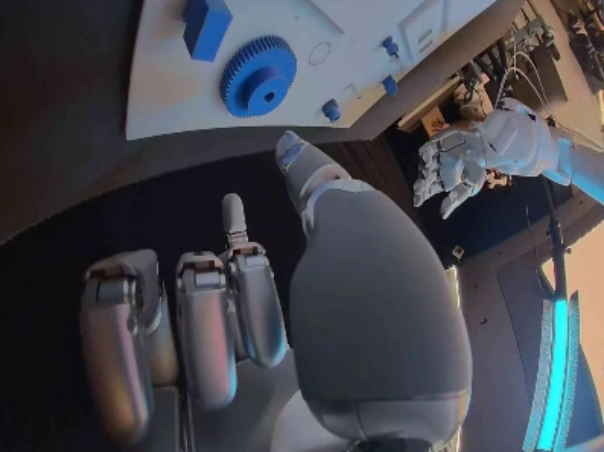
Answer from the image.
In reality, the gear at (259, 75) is 2.2 inches wide.
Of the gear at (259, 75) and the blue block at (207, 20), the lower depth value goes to the blue block.
